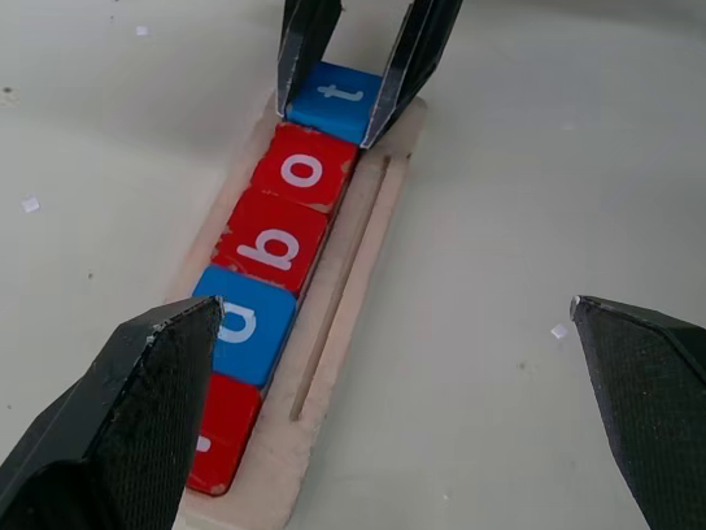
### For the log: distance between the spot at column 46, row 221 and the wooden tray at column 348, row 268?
around 10.9cm

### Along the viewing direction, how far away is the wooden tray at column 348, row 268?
around 17.4cm

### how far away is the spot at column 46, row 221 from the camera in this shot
around 18.0cm

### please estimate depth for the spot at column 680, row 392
around 7.1cm

